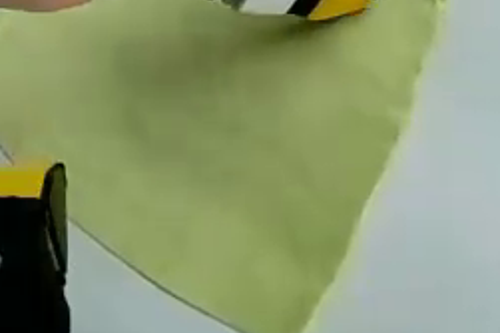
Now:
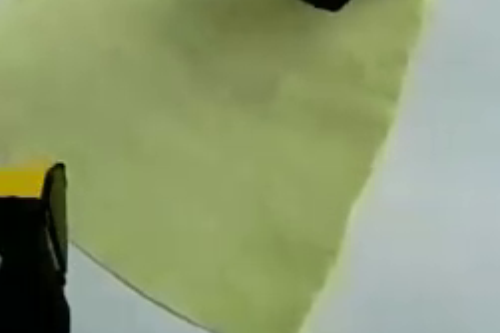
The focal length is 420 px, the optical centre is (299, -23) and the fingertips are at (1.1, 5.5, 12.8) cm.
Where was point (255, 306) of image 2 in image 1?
[264, 298]
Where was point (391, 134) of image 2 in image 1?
[403, 139]
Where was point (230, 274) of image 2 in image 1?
[240, 267]
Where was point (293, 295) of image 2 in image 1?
[301, 290]
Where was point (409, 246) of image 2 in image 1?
[416, 245]
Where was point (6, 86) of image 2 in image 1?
[17, 71]
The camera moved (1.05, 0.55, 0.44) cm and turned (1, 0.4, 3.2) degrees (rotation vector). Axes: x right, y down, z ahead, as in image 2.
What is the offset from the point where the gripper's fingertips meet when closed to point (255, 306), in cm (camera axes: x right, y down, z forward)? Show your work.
Match in image 1: (264, 298)
Lens distortion: too large to triangulate
Depth ≈ 14.0 cm
Right of the camera ≈ -1.9 cm
Down from the camera ≈ 14.2 cm
Offset = (right, down, depth) - fingertips = (-1.9, 14.2, 14.0) - (1.1, 5.5, 12.8) = (-3.0, 8.7, 1.2) cm
Is that point where the fingertips would close? no
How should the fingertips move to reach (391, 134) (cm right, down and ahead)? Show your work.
Match in image 1: (403, 139)
Lens distortion: too large to triangulate
Depth ≈ 19.9 cm
Right of the camera ≈ 4.7 cm
Down from the camera ≈ 8.0 cm
Offset = (right, down, depth) - fingertips = (4.7, 8.0, 19.9) - (1.1, 5.5, 12.8) = (3.6, 2.5, 7.1) cm
Is that point where the fingertips would close? no
